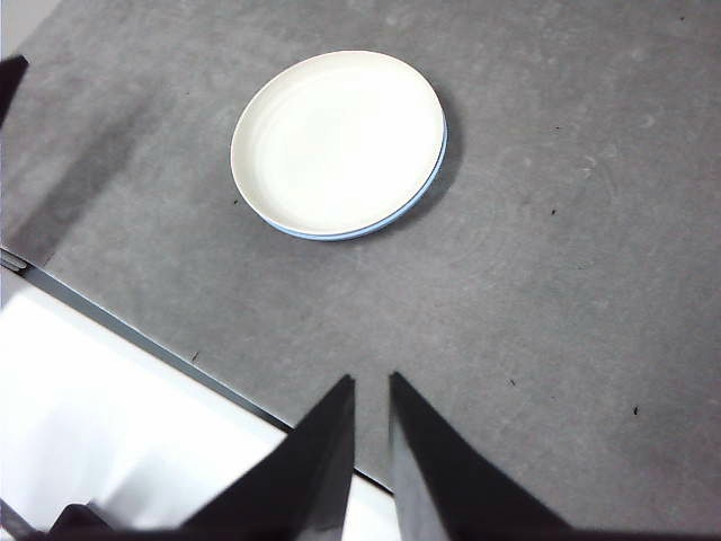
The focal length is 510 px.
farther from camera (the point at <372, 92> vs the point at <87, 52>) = the point at <87, 52>
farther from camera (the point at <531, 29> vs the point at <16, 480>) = the point at <531, 29>
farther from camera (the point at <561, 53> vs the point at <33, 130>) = the point at <33, 130>
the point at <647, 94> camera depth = 45.3 cm
